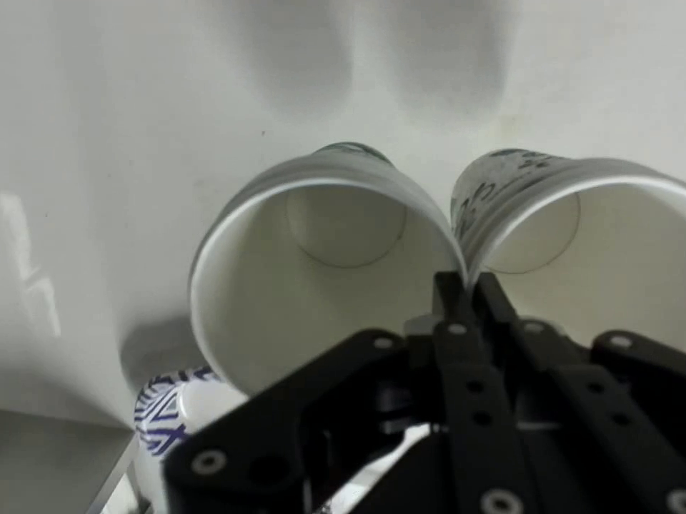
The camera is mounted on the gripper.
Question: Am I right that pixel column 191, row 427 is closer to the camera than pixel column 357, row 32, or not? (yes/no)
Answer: No.

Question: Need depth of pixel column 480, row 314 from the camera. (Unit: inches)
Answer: About 5.8 in.

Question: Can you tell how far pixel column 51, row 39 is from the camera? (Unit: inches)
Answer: About 13.4 in.

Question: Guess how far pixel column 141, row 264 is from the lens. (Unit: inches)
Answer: About 16.4 in.

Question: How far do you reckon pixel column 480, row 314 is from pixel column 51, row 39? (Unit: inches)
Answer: About 13.1 in.

